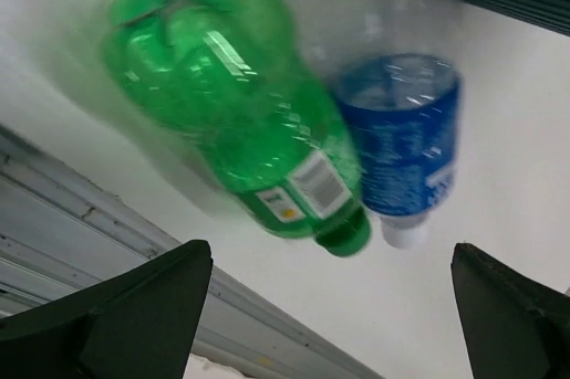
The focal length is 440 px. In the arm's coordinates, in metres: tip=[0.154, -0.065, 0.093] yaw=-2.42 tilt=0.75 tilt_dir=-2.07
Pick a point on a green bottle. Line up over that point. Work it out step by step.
Green bottle: at (199, 49)
Going straight down, the gripper lands at: (272, 204)
Offset right in the picture ≈ -0.015 m
Offset up in the picture ≈ 0.062 m
Picture right, in the arm's axes = (cos(yaw), sin(yaw)) = (cos(-2.42), sin(-2.42)) = (-0.751, -0.661)
Picture up, in the arm's axes = (-sin(yaw), cos(yaw)) = (0.661, -0.751)
Move = offset right × picture right + offset up × picture up = -0.015 × (-0.751, -0.661) + 0.062 × (0.661, -0.751) = (0.052, -0.037) m
Target = tip + move = (0.154, -0.065) + (0.052, -0.037) = (0.206, -0.102) m
Length of the move = √(0.052² + (-0.037)²) = 0.064 m
Lined up to begin with (within 0.02 m)? 0.064 ≥ 0.02, so no
